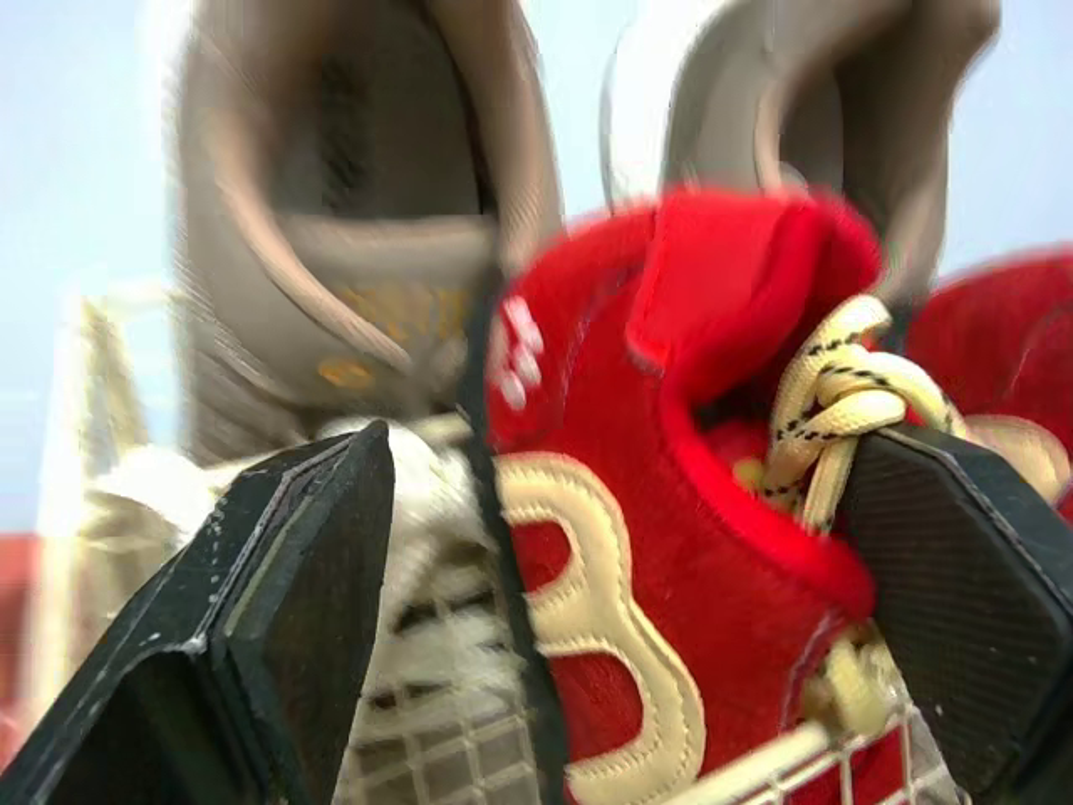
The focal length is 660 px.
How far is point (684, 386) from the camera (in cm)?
9.4
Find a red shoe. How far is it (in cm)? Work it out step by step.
Pixel: (688, 607)
Edges: (673, 195), (710, 769)
Size in the image = √((710 − 673)² + (769 − 195)²) = 575 px
Actual size ≈ 8.5 cm
Distance from the camera = focal length × actual size / size in the image = 660 × 8.5 / 575 = 9.8 cm
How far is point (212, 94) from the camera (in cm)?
11.5
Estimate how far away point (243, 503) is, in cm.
6.9
